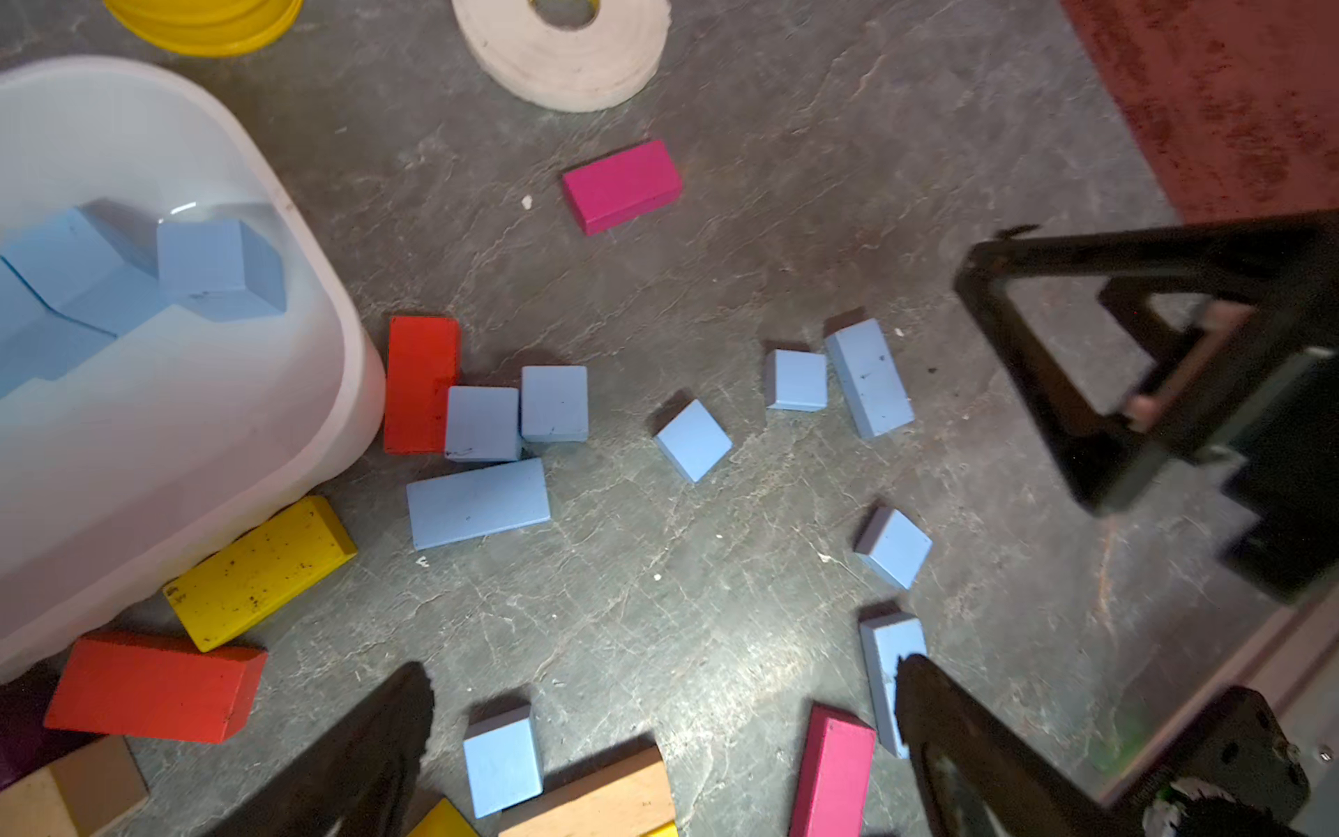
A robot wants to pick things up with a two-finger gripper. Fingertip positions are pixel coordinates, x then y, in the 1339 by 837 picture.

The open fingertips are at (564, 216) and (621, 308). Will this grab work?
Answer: No

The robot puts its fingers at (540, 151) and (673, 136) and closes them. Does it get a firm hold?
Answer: No

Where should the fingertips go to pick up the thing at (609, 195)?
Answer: [[602, 152], [642, 234]]

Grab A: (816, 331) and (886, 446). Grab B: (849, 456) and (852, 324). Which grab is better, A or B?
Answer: A

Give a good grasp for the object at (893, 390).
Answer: [[827, 395], [898, 367]]

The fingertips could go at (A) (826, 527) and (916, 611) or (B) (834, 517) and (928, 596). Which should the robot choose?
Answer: B

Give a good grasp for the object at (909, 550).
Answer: [[854, 515], [920, 577]]

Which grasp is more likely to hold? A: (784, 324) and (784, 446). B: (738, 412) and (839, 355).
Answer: A

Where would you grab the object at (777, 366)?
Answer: [[787, 427], [794, 342]]

